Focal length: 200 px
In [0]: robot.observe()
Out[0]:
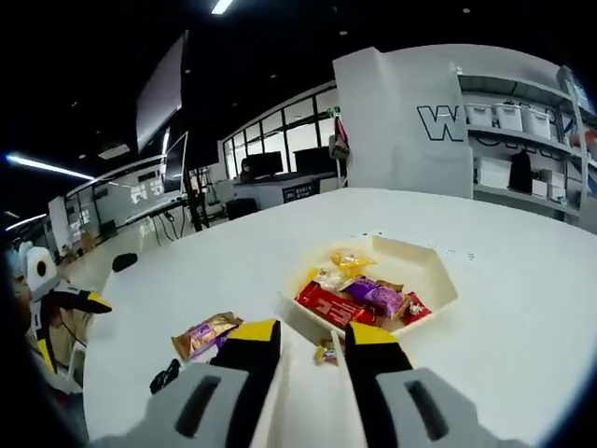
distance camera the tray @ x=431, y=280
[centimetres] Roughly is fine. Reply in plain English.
I'd estimate 22 cm.
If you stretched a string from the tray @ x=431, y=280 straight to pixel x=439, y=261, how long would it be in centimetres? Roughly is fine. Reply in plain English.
The distance is about 3 cm.
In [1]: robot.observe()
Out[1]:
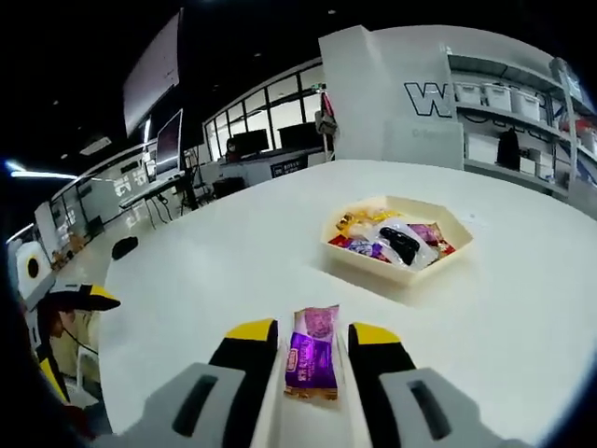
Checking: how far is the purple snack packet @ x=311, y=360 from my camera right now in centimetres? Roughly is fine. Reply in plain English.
The purple snack packet @ x=311, y=360 sits about 11 cm away.
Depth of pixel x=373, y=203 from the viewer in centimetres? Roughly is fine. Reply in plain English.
Depth: 33 cm.
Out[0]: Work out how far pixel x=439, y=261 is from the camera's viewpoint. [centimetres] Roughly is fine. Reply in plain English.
22 cm from the camera.
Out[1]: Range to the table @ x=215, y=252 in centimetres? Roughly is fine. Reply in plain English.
Around 30 cm.
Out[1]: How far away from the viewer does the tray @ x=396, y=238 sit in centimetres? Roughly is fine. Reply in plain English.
Approximately 20 cm.
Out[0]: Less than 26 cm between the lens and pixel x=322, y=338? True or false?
True.
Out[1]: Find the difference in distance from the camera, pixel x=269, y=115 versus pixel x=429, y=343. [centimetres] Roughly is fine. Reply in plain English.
About 344 cm further away.
